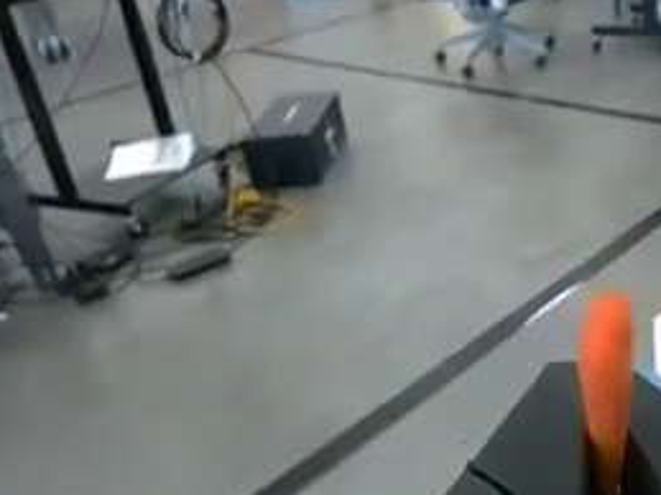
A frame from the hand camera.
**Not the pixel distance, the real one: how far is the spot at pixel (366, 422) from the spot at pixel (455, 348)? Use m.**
0.32

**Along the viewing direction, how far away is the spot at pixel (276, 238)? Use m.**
2.85

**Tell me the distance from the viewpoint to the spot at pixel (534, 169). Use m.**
2.93

